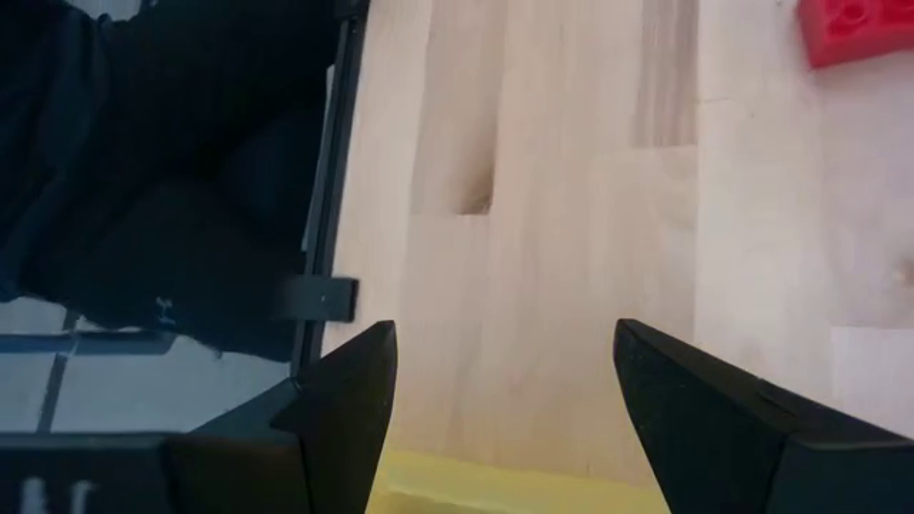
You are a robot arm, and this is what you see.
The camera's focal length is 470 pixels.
To be level with the red block at <854, 29>, the gripper must still advance 0.100m.
In the plane at right angles to the fingers, the tool must move to align with the red block at <854, 29> by 0.140m right and 0.077m up.
